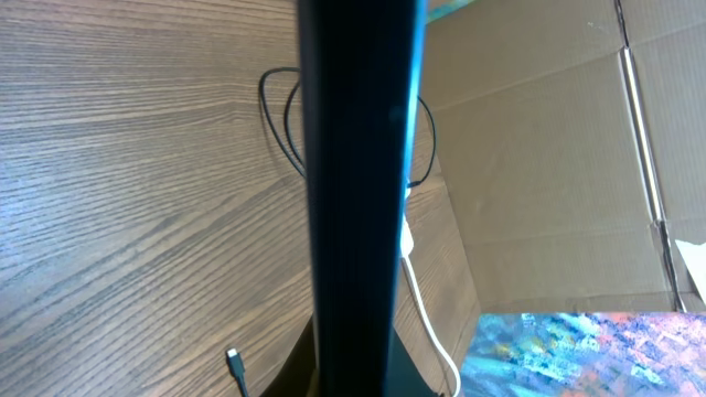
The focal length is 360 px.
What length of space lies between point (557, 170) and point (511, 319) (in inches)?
17.41

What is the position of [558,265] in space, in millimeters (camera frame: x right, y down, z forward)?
(517, 167, 900)

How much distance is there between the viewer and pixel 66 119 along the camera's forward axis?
0.275 m

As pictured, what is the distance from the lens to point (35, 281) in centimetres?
24.2

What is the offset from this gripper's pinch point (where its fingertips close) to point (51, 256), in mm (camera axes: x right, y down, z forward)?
(-213, 7, 156)

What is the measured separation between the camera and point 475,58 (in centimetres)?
87.1

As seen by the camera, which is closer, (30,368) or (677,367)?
(30,368)

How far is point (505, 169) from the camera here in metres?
0.902

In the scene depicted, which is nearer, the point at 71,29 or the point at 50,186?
the point at 50,186

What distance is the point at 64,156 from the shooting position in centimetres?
27.0

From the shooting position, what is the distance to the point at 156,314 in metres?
0.301

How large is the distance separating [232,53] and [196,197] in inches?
7.46

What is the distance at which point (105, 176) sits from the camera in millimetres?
289

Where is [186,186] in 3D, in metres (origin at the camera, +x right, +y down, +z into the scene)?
(-0.162, -0.012, 0.347)

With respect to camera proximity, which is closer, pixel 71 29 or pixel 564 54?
pixel 71 29

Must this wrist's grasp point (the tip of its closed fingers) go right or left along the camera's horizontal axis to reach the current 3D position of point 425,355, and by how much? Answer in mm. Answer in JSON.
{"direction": "right", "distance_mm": 137}

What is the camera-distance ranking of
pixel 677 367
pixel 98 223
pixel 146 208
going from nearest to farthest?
1. pixel 98 223
2. pixel 146 208
3. pixel 677 367

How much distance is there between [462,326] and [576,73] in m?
0.638

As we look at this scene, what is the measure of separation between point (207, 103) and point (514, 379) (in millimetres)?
1120

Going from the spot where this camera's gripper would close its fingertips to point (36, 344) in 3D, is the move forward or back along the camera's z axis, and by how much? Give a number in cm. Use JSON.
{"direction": "forward", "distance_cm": 14.1}

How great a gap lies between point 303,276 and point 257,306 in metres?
0.080

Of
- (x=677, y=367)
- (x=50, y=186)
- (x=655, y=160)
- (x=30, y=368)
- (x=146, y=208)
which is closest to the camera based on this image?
(x=30, y=368)

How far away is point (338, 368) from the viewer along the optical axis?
0.204ft

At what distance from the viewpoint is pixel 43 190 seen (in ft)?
0.837

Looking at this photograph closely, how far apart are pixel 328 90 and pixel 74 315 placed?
1.009 ft

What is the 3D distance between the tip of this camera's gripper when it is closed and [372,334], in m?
0.038

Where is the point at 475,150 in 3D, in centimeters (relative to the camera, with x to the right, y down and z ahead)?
(31.5, -12.6, 92.6)
